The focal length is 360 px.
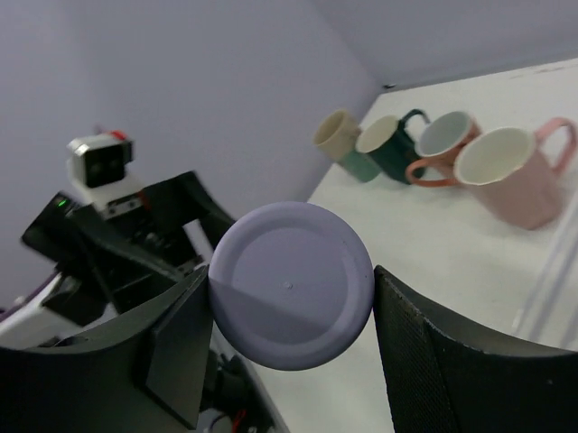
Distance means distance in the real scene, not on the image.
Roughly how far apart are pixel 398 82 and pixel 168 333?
37.30 inches

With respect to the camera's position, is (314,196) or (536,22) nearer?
(536,22)

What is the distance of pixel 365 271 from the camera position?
4.95 inches

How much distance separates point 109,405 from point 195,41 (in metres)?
0.825

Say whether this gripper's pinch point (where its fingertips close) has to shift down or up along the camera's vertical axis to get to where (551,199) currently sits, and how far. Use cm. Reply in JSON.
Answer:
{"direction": "up", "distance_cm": 4.3}

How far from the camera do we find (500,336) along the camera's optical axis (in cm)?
7.3

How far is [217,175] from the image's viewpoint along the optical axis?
0.828m

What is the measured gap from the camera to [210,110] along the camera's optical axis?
2.603ft

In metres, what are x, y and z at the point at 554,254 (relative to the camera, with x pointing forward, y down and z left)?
(0.390, 0.036, -0.288)

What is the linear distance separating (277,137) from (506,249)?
1.916ft

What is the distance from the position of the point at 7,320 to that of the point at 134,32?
22.24 inches

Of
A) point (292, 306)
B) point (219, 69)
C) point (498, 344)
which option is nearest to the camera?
point (498, 344)

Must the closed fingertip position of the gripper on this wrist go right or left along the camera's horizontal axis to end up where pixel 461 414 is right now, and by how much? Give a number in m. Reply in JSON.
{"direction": "right", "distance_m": 0.033}

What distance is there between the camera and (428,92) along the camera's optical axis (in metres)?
0.763

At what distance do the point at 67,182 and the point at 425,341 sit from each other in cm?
79.8

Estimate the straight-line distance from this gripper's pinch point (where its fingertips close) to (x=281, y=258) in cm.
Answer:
2.5

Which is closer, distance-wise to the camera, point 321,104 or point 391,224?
point 391,224

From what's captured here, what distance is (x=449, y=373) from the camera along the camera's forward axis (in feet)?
0.226

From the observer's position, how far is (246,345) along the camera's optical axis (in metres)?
0.122

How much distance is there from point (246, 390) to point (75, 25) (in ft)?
2.442

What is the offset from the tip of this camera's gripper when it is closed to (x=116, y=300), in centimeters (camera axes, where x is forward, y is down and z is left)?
(13.9, 4.7, 14.6)

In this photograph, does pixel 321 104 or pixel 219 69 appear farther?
pixel 321 104

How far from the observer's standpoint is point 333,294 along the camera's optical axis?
0.124 m

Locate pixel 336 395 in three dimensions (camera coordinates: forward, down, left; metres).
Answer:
(0.504, 0.248, -0.057)

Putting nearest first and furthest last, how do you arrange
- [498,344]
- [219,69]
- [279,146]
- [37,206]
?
[498,344], [37,206], [219,69], [279,146]

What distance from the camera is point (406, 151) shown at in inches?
23.14

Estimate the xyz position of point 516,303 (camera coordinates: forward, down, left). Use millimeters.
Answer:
(393, 91, -246)
